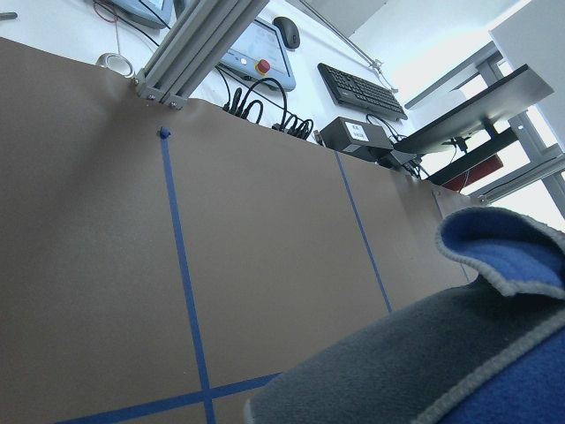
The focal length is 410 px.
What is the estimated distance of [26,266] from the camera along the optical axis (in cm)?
35.7

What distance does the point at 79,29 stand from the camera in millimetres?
666

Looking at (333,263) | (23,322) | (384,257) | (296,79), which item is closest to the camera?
(23,322)

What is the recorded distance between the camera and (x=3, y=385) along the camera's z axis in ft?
1.013

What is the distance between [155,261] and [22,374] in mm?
162

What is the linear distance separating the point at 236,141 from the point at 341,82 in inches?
28.53

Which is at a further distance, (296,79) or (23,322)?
(296,79)

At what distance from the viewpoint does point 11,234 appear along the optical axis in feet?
1.184

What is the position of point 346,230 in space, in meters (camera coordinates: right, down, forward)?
(0.114, 0.030, 0.739)

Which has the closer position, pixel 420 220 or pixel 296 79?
pixel 420 220

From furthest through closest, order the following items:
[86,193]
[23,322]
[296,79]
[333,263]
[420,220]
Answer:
[296,79], [420,220], [333,263], [86,193], [23,322]

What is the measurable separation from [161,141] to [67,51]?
9.94 inches

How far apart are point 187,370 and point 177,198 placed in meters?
0.204

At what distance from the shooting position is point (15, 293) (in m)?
0.342

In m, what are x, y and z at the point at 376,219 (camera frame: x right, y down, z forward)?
(0.191, 0.011, 0.837)

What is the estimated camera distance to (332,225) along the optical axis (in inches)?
28.16

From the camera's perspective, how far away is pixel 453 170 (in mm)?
1166

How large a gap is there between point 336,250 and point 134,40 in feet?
1.721

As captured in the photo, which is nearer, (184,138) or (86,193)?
(86,193)

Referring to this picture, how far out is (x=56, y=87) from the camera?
46.3 cm

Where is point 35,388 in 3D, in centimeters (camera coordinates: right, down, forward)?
(-19.5, 13.7, 32.2)

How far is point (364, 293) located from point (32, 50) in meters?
0.573

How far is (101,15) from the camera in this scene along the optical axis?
0.717 metres
